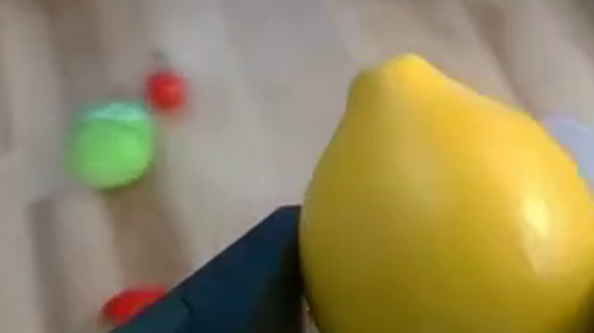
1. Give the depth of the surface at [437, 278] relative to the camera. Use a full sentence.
The distance between the camera and the surface at [437, 278] comes out to 83 millimetres.
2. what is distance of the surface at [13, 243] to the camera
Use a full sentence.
The camera is separated from the surface at [13, 243] by 417 millimetres.
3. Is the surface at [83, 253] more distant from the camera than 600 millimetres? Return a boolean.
False
